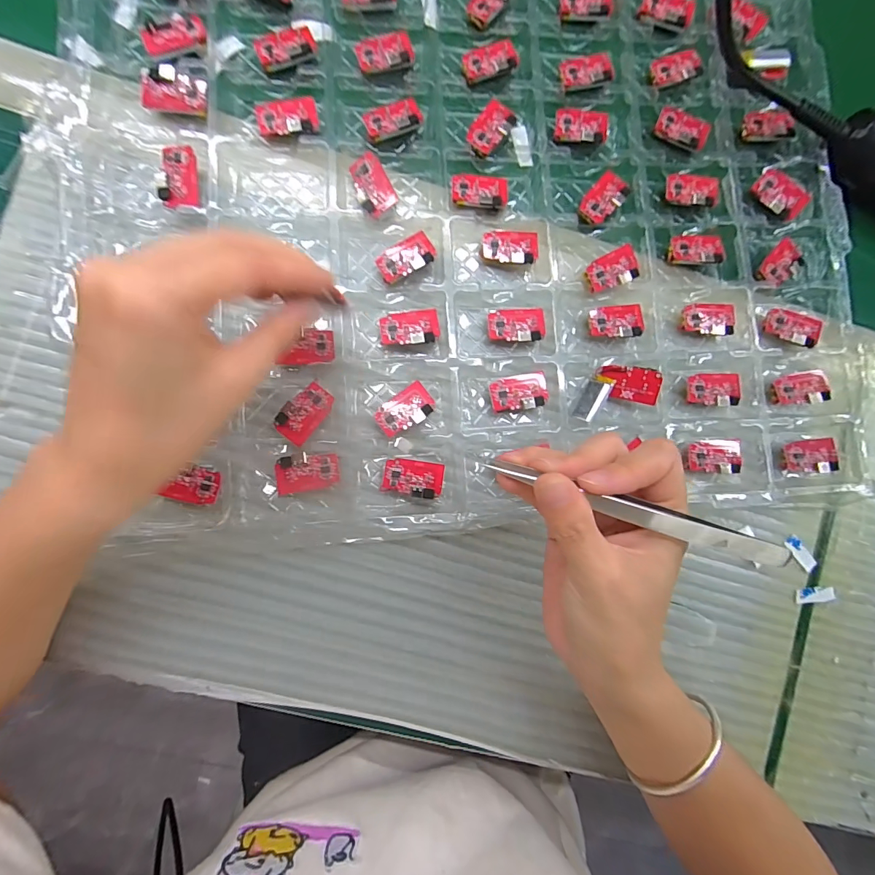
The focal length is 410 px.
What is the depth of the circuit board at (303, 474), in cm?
24.1
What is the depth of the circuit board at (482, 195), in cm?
26.0
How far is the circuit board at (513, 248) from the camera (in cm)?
26.1
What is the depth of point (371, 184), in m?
0.25
